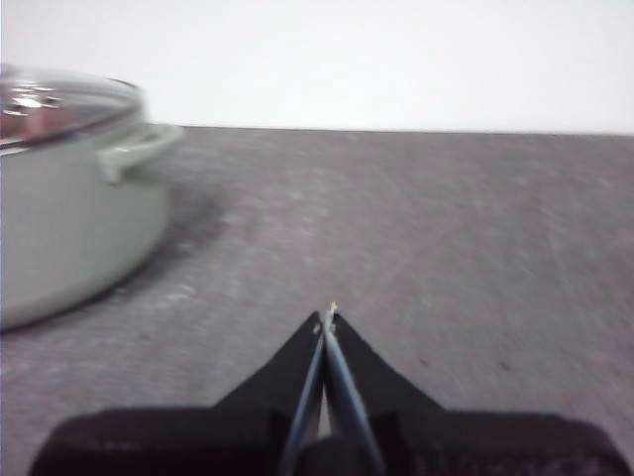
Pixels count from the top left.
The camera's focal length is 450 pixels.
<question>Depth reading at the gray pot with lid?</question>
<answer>About 12.0 inches.</answer>
